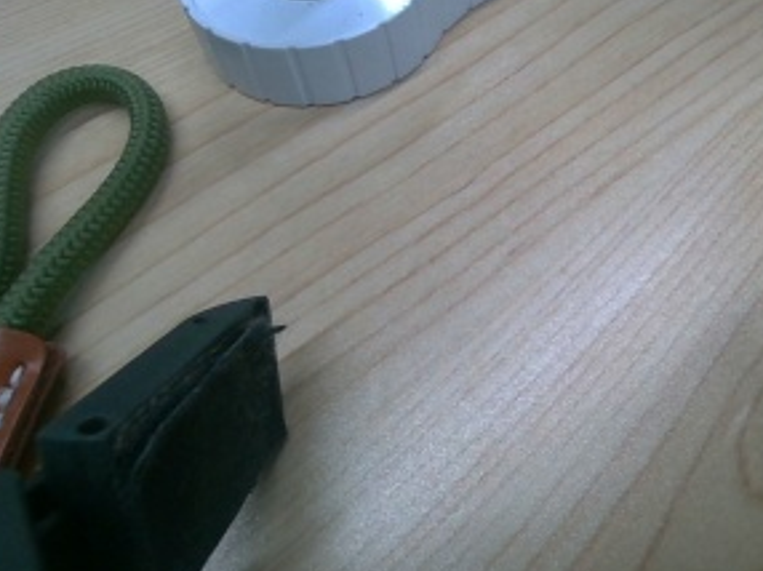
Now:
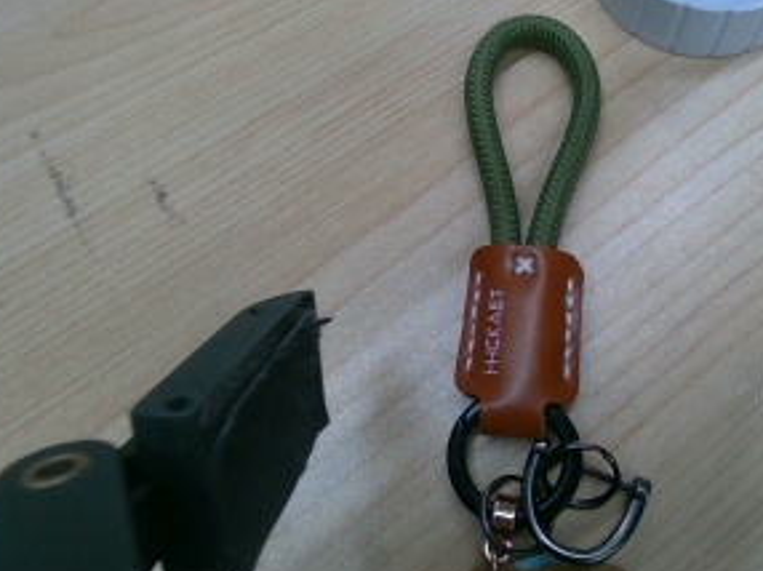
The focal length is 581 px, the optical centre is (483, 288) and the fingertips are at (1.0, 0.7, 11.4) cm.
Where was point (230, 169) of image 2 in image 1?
out of view
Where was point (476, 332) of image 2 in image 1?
out of view
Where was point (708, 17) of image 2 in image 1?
[273, 55]
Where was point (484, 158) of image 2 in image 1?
out of view
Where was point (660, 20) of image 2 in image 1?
[236, 64]
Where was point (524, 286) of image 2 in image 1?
out of view
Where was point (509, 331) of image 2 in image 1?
out of view
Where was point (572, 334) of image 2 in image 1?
out of view
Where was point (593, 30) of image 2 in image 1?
[189, 84]
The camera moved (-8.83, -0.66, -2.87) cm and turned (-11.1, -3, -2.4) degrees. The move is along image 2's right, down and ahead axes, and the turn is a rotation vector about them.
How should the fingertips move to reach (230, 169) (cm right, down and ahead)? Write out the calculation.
Same point in image 1: out of view, so can't triangulate
Depth by eye ≈ 14.7 cm
Right of the camera = (x − centre x) × depth / focal length = (230 − 483) × 14.7 / 581 = -6.4 cm
Down from the camera = (y − centre y) × depth / focal length = (169 − 288) × 14.7 / 581 = -3.0 cm
Offset = (right, down, depth) − fingertips = (-6.4, -3.0, 14.7) − (1.0, 0.7, 11.4) = (-7.4, -3.7, 3.3) cm
Between the fingers? no
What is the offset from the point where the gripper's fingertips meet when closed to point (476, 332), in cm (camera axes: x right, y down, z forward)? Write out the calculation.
Same point in image 1: out of view, so can't triangulate
Depth by eye ≈ 12.3 cm
Right of the camera = (x − centre x) × depth / focal length = (476 − 483) × 12.3 / 581 = -0.1 cm
Down from the camera = (y − centre y) × depth / focal length = (332 − 288) × 12.3 / 581 = 0.9 cm
Offset = (right, down, depth) − fingertips = (-0.1, 0.9, 12.3) − (1.0, 0.7, 11.4) = (-1.1, 0.2, 0.9) cm
Between the fingers? maybe
